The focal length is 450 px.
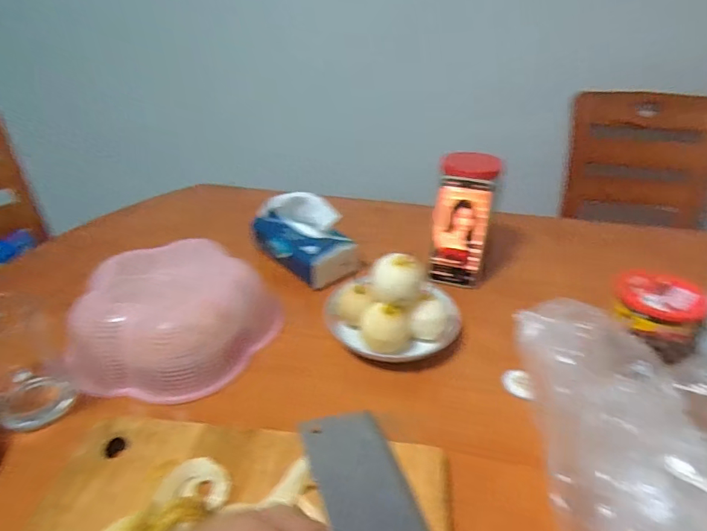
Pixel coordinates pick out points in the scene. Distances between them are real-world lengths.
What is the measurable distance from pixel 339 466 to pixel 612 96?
1298 mm

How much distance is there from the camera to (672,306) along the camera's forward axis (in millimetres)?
555

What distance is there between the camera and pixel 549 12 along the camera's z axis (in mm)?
1276

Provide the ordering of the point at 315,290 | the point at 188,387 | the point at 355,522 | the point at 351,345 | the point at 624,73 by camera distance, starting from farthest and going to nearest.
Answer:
the point at 624,73 → the point at 315,290 → the point at 351,345 → the point at 188,387 → the point at 355,522

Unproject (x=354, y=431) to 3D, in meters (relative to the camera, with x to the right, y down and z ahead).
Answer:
(0.001, 0.166, 0.457)

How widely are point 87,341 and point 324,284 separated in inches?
12.93

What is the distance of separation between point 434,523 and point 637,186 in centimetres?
129.3

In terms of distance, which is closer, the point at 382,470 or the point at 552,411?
the point at 552,411

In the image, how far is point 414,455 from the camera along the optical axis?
436 millimetres

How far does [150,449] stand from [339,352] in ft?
0.734

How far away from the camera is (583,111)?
51.12 inches

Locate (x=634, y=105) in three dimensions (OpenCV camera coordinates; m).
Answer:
(0.780, -0.444, 1.261)

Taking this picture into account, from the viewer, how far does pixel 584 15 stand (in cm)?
128.1

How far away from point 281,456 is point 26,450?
0.260 m

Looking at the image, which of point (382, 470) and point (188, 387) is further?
point (188, 387)

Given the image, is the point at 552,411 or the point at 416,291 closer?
the point at 552,411

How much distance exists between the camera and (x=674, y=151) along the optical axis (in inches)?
50.11

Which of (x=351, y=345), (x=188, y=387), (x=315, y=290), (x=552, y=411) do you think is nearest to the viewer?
(x=552, y=411)

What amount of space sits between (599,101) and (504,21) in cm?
34.9

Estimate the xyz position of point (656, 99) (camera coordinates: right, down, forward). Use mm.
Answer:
(825, -453, 1241)

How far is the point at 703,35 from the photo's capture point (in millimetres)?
1243

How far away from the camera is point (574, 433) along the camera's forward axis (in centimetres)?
33.5

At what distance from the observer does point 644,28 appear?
1275mm
